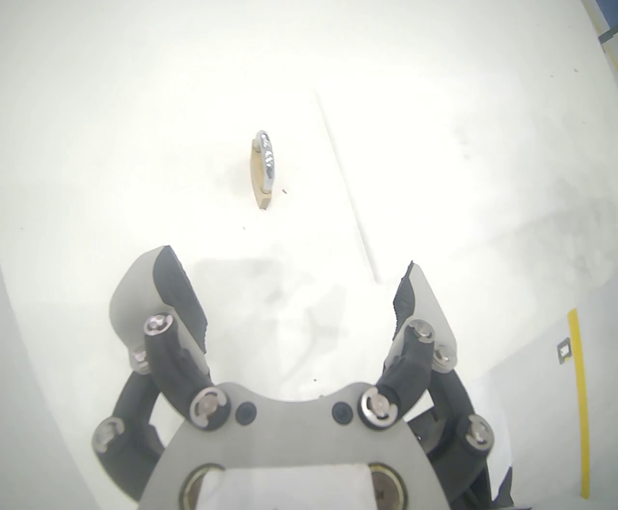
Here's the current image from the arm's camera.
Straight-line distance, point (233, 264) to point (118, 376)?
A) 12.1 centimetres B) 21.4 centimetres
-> A
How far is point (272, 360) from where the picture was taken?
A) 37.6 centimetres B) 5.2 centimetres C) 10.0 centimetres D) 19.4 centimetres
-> D
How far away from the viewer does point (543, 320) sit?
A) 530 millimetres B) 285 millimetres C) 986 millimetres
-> B
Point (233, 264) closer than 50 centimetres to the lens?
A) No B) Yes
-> B
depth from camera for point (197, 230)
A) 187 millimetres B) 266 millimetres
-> A
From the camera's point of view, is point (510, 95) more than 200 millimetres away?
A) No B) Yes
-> B
